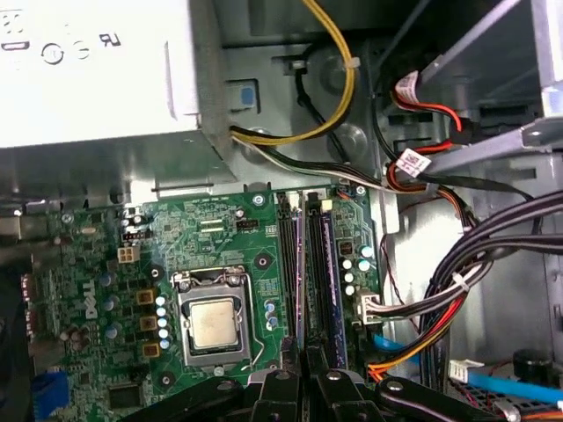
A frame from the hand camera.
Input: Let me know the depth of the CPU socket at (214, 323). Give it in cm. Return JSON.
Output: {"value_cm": 23.8}
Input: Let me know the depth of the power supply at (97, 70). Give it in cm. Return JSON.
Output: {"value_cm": 10.3}
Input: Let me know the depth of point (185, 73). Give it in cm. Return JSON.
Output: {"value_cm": 10.3}
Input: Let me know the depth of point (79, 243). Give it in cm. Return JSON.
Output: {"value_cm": 24.0}
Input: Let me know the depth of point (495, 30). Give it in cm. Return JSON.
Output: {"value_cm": 13.9}
